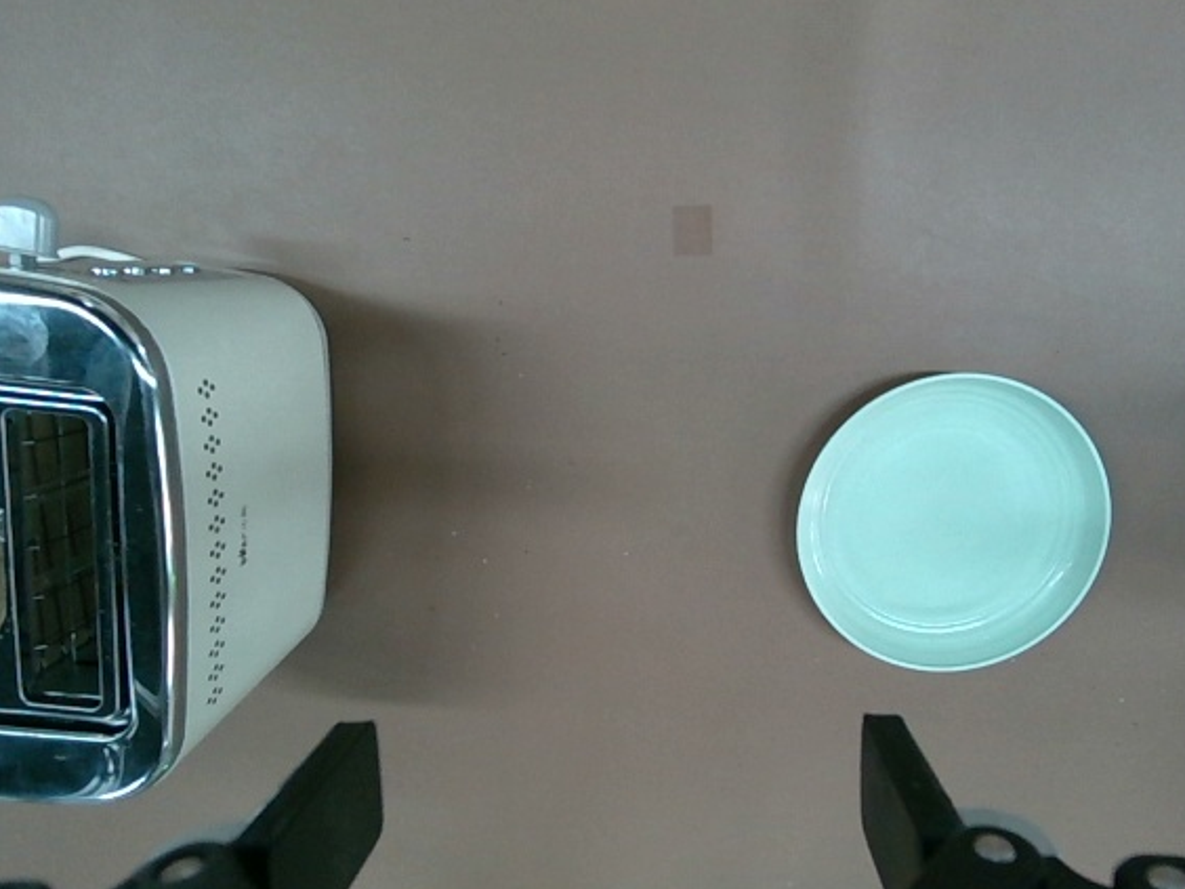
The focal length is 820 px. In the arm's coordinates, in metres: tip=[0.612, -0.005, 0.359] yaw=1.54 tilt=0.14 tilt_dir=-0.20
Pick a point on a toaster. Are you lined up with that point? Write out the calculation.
Toaster: pixel (146, 507)
Going straight down, the gripper lands at: (673, 398)
Gap right in the picture ≈ -0.226 m
Gap up in the picture ≈ -0.009 m
Picture right, in the arm's axes = (cos(yaw), sin(yaw)) = (cos(1.54), sin(1.54)) = (0.031, 1.000)
Picture up, in the arm's axes = (-sin(yaw), cos(yaw)) = (-1.000, 0.031)
Move = gap right × picture right + gap up × picture up = -0.226 × (0.031, 1.000) + (-0.009) × (-1.000, 0.031) = (0.002, -0.226) m
Goal = tip + move = (0.612, -0.005) + (0.002, -0.226) = (0.614, -0.231) m
Distance to move = √(0.002² + (-0.226)²) = 0.226 m
Lined up (within 0.02 m)? 0.226 ≥ 0.02, so no
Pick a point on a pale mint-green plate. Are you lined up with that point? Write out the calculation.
Pale mint-green plate: pixel (954, 520)
Going straight down, the gripper lands at: (673, 398)
Gap right in the picture ≈ 0.182 m
Gap up in the picture ≈ -0.082 m
Picture right, in the arm's axes = (cos(yaw), sin(yaw)) = (cos(1.54), sin(1.54)) = (0.031, 1.000)
Picture up, in the arm's axes = (-sin(yaw), cos(yaw)) = (-1.000, 0.031)
Move = gap right × picture right + gap up × picture up = 0.182 × (0.031, 1.000) + (-0.082) × (-1.000, 0.031) = (0.088, 0.179) m
Goal = tip + move = (0.612, -0.005) + (0.088, 0.179) = (0.700, 0.174) m
Distance to move = √(0.088² + 0.179²) = 0.199 m
Lined up (within 0.02 m)? 0.199 ≥ 0.02, so no
